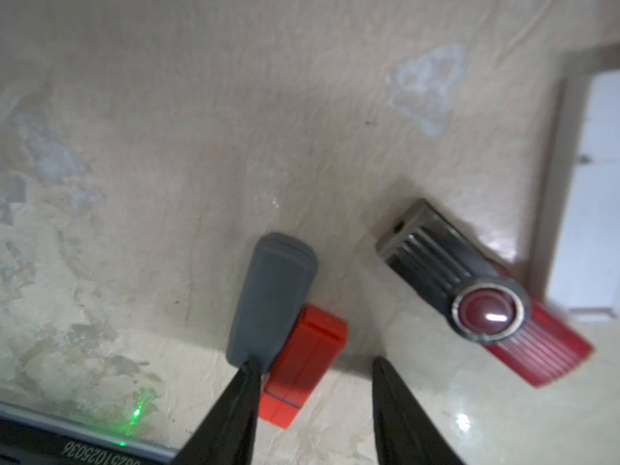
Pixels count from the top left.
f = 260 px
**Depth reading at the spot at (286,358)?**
8.4 cm.

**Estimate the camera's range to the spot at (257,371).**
8.9 cm.

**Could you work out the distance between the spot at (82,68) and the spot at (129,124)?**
1.5 cm.

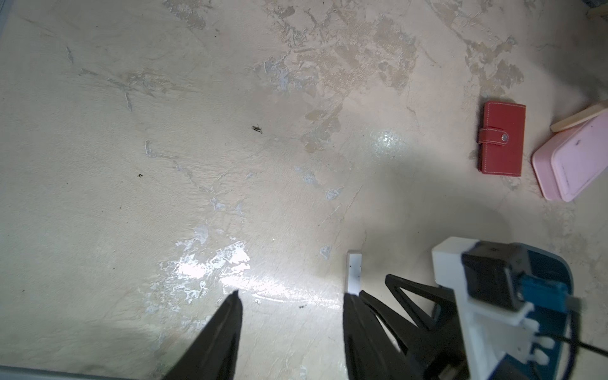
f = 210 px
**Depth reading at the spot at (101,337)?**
21.6 cm.

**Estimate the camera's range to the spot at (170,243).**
23.0 cm.

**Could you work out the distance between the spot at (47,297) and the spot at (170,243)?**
11.5 cm.

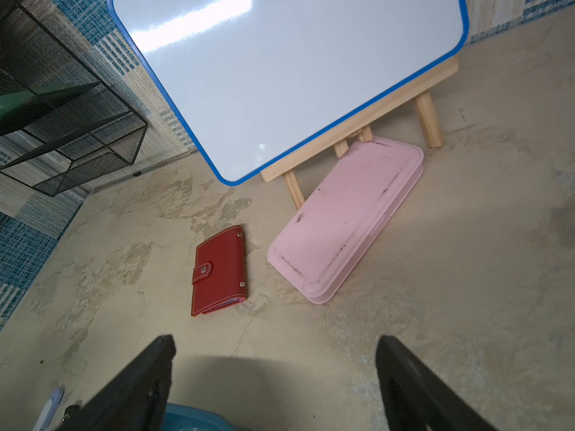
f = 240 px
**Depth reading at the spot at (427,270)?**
24.2 cm.

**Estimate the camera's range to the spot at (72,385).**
34.9 cm.

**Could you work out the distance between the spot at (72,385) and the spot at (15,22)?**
59.3 cm.

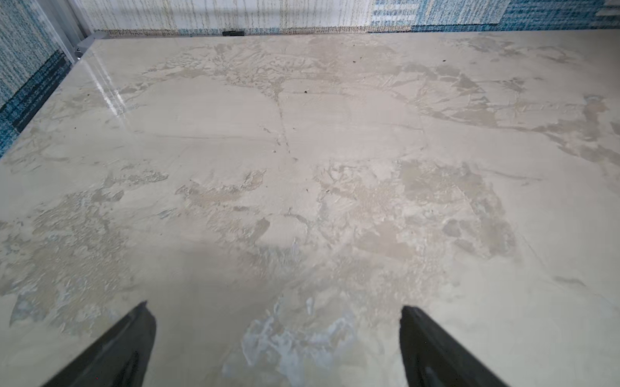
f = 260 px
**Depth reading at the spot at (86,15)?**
32.9 cm.

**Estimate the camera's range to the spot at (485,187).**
22.8 cm.

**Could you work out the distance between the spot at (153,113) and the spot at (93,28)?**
23.4 cm.

